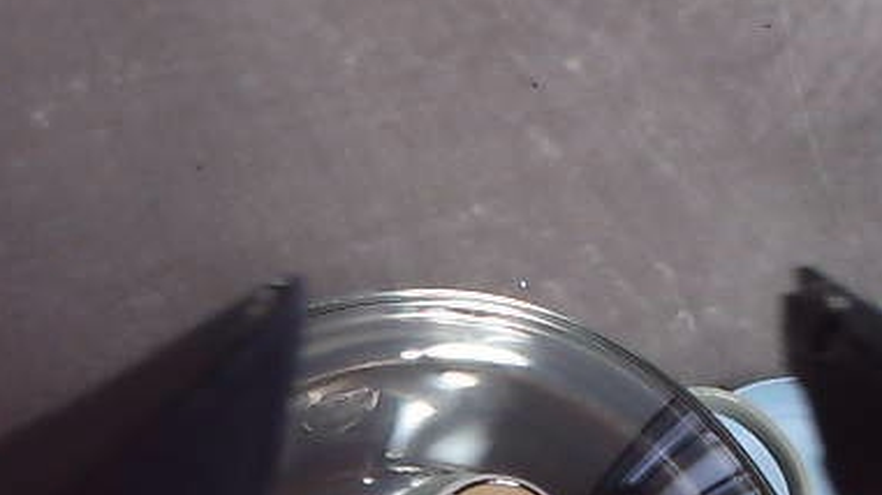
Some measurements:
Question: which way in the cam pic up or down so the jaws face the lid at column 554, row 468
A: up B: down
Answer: B

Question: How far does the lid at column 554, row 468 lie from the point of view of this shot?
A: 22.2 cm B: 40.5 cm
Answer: B

